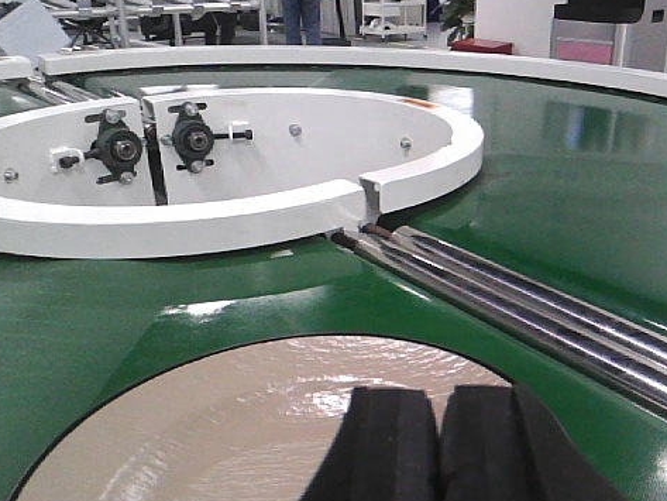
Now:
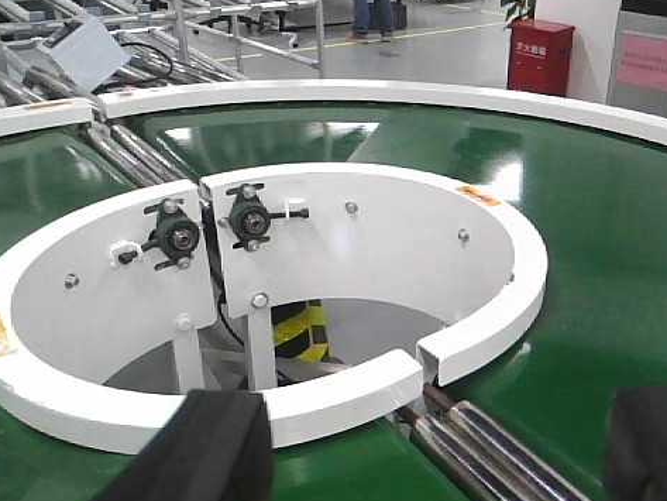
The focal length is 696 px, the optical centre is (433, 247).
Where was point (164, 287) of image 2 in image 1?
[106, 202]
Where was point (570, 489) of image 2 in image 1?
[506, 271]
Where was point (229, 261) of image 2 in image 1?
[172, 183]
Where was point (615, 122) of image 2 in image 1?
[549, 70]
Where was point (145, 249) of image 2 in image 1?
[87, 157]
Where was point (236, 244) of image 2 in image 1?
[179, 166]
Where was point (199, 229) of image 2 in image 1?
[142, 144]
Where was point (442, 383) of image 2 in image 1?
[384, 211]
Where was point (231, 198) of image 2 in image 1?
[174, 116]
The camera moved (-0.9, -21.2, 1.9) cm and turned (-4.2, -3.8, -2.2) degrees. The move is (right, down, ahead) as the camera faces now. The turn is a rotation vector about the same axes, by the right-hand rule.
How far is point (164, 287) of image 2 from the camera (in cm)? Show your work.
In image 1: (106, 202)
Lens distortion: small
With the camera's turn undone = (106, 202) rotated by (4.2, 3.8, 2.2) degrees = (161, 141)
Shift in y = 141 − 287 = -146 px
Pixels from centre = 141 − 247 = -106 px
Depth = (focal length × move down − pixels from centre × move ahead) ÷ shift = (696 × (-21.2) − (-106) × 1.9) ÷ (-146) = (-14755.2 − (-201.4)) ÷ (-146) = -14553.8 ÷ (-146) = 99.7 cm
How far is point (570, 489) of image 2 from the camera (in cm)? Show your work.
In image 1: (506, 271)
Lens distortion: small
With the camera's turn undone = (506, 271) rotated by (4.2, 3.8, 2.2) degrees = (553, 224)
Shift in y = 224 − 489 = -265 px
Pixels from centre = 224 − 247 = -23 px
Depth = (focal length × move down − pixels from centre × move ahead) ÷ shift = (696 × (-21.2) − (-23) × 1.9) ÷ (-265) = (-14755.2 − (-43.7)) ÷ (-265) = -14711.5 ÷ (-265) = 55.5 cm
